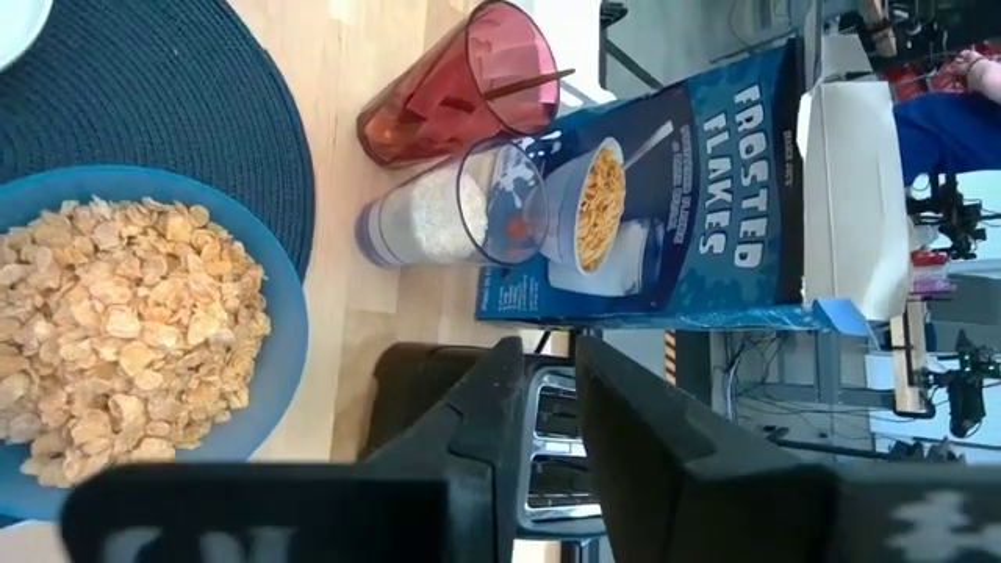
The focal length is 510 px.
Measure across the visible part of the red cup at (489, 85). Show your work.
Actual size ≈ 15.9 cm
Edge pixels: (397, 167), (543, 39)
Size in the image = √((543 - 397)² + (167 - 39)²) = 194 px
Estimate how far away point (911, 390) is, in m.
2.889
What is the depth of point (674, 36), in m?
2.566
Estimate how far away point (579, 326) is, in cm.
44.5
